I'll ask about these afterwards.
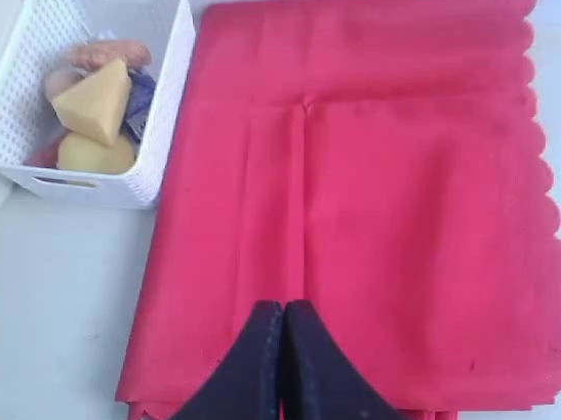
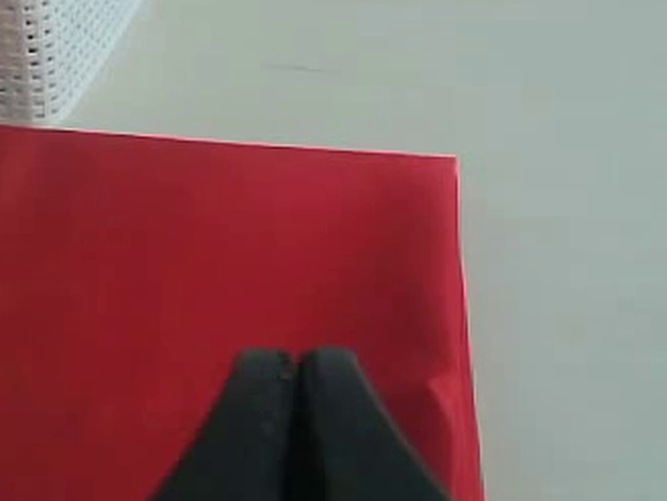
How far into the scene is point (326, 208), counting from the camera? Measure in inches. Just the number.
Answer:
17.1
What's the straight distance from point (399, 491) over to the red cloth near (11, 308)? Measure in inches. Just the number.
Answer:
12.1
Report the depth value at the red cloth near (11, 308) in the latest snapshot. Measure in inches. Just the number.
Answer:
14.5
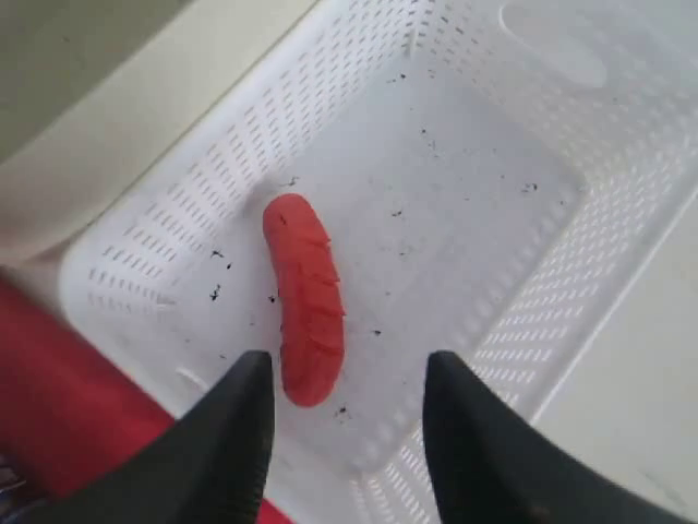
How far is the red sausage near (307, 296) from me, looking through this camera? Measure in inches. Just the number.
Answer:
9.1
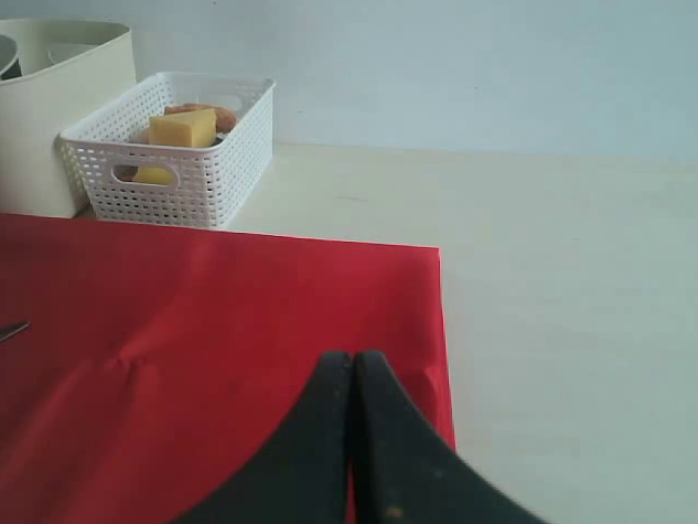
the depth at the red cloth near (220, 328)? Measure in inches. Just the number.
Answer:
15.4
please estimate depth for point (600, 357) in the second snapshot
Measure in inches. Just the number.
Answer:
15.4
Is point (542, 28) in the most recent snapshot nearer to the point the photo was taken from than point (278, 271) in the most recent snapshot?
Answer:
no
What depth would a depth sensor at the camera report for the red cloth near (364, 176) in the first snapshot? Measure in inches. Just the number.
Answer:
17.9
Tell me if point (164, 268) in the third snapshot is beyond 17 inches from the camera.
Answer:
no
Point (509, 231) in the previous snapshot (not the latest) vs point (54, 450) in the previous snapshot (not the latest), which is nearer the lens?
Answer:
point (54, 450) in the previous snapshot (not the latest)
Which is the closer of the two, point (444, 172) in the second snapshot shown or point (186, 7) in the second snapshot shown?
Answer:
point (444, 172) in the second snapshot shown
